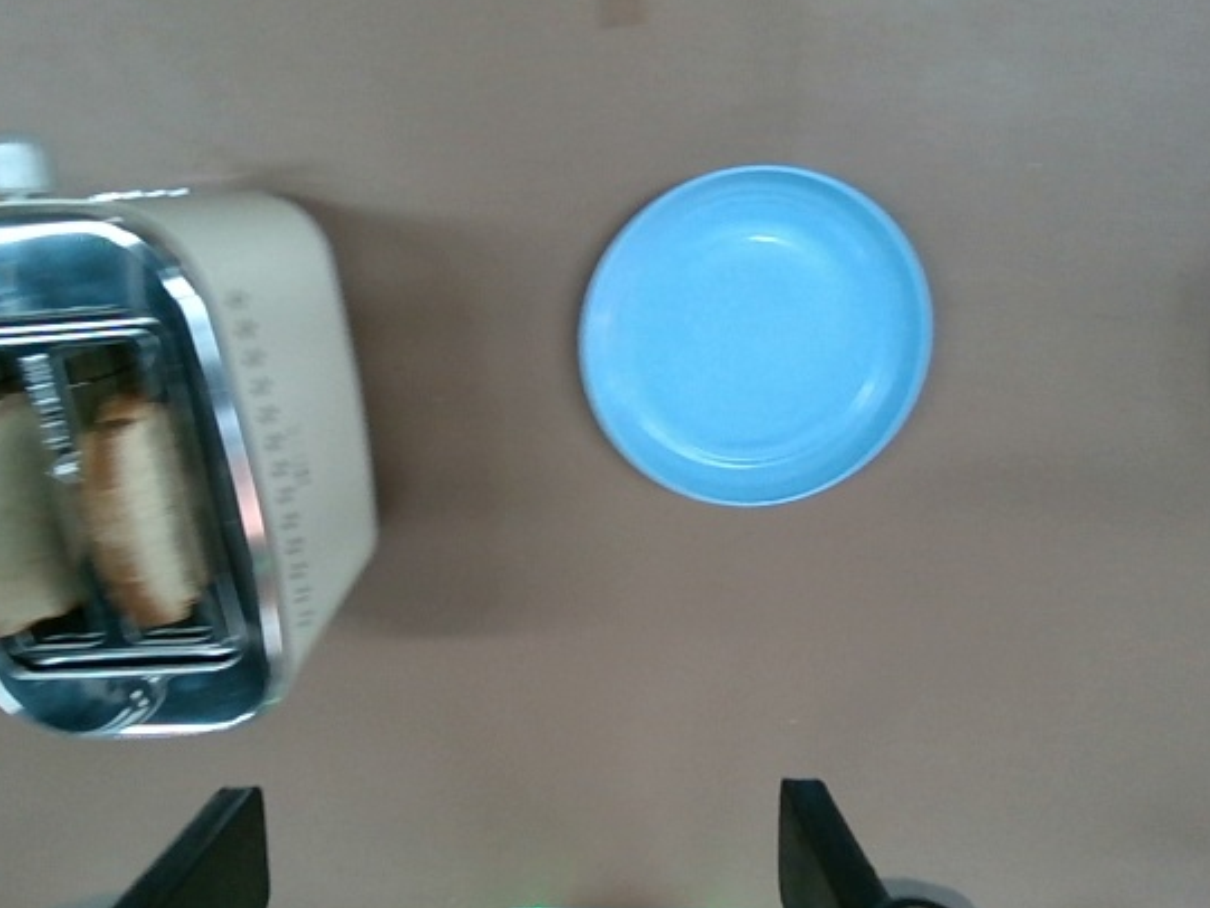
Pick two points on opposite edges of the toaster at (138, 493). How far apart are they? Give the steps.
Physical size ≈ 24.8 cm
Endpoints: (80, 200), (186, 731)
Size in pixels = √((186 - 80)² + (731 - 200)²) = 541 px
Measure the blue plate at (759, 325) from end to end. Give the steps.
Physical size ≈ 20.2 cm
Endpoints: (580, 335), (931, 335)
Size in pixels = 931 - 580 = 351 px
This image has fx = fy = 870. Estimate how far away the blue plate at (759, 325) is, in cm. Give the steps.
Depth = focal length × physical size / size in pixels = 870 × 20.2 / 351 = 50.1 cm
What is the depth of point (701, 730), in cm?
61.5
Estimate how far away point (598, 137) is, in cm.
48.5
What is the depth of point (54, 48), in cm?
48.0
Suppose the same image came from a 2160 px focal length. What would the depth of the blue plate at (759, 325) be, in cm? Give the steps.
Depth = focal length × physical size / size in pixels = 2160 × 20.2 / 351 = 124.3 cm
